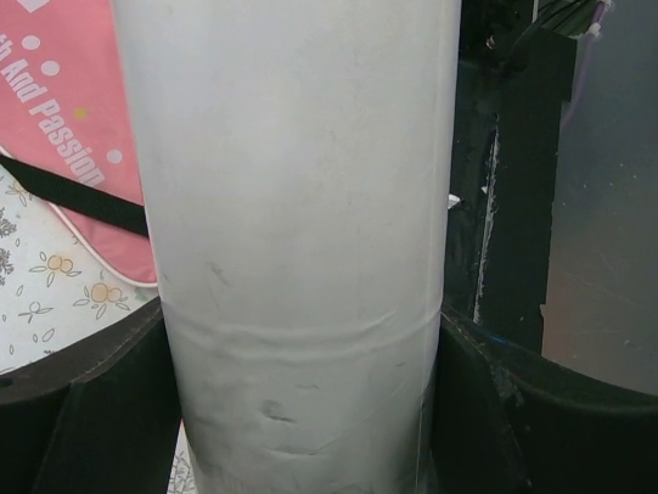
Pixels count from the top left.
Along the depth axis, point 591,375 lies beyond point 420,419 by 26.5cm.
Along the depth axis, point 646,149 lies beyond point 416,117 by 34.5cm.
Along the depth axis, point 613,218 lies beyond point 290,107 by 33.2cm.
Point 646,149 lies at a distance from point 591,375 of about 20.5cm.
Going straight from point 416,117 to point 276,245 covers 3.0cm.
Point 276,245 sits 7.6cm from the camera.
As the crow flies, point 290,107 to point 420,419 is 7.2cm.
